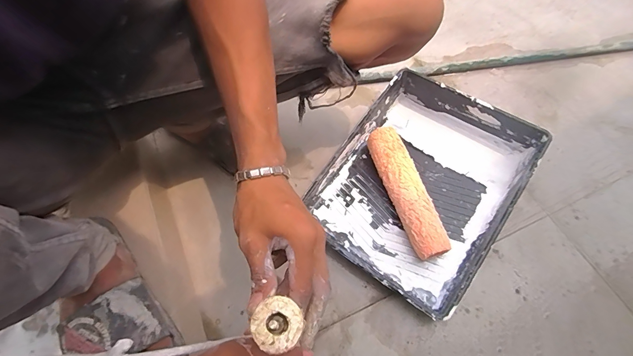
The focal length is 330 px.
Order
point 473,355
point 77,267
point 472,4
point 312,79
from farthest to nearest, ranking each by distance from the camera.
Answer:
point 472,4, point 473,355, point 312,79, point 77,267

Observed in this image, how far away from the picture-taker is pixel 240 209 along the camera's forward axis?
0.984 feet

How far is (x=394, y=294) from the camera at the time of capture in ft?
1.704

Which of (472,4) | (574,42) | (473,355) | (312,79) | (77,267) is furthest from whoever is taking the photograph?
(472,4)

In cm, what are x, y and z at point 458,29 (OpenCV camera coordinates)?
(32.7, -34.3, 76.5)

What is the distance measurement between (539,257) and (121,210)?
66.2cm

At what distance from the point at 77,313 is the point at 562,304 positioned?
2.167 feet

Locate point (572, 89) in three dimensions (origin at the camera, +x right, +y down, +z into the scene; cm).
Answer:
(52.2, -18.0, 67.6)

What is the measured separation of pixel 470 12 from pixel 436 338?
28.48 inches

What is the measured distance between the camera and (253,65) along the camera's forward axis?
31.3cm

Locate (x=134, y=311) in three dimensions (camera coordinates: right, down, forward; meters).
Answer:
(-0.215, 0.157, 0.392)

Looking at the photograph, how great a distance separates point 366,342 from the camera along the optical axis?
0.490 m

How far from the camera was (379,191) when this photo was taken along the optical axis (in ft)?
1.897

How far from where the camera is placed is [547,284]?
0.512m

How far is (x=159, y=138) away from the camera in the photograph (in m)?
0.692

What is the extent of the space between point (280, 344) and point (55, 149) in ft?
0.925

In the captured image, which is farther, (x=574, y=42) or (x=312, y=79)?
(x=574, y=42)

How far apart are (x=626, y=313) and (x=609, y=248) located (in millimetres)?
96

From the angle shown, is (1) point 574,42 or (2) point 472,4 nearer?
(1) point 574,42

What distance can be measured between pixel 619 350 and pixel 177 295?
64.9 cm

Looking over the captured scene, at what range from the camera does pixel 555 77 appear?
692 mm

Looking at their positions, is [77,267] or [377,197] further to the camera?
[377,197]

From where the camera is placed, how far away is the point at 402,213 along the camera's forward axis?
0.520 m
